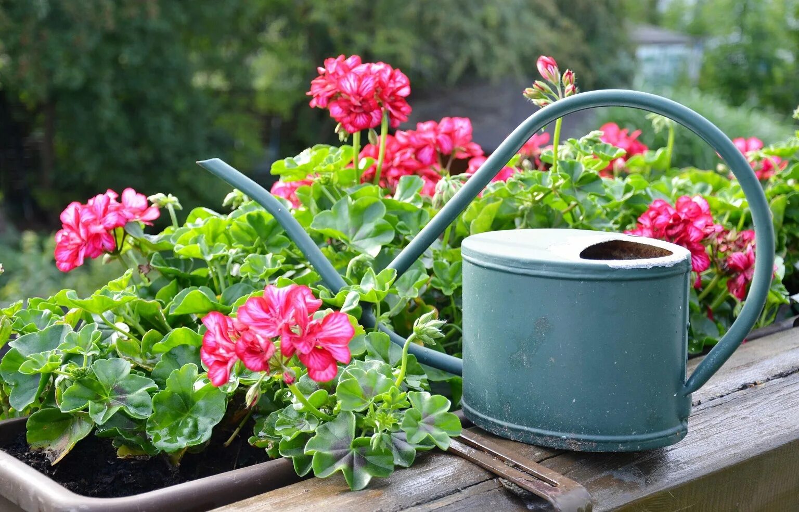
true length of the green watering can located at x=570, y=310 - 37 cm.
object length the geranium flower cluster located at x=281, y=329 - 9 cm.
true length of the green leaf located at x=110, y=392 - 6 cm.
